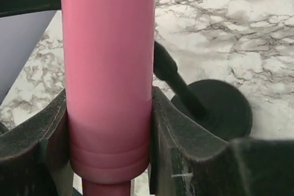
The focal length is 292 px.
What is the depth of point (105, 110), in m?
0.10
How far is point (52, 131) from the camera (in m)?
0.09
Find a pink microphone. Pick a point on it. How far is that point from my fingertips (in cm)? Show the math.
Where the fingertips would meet: pixel (117, 93), depth ≈ 14.9 cm
Pink microphone: pixel (108, 9), depth ≈ 8.7 cm
Forward = object depth - fingertip depth = 8.7 - 14.9 = -6.2 cm
Right of the fingertips ≈ 0.0 cm
Down from the fingertips ≈ -3.3 cm
Straight-line distance = sqrt(forward^2 + right^2 + down^2) = sqrt((-6.2)^2 + 0.0^2 + (-3.3)^2) = 7.0 cm
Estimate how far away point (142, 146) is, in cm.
10.4
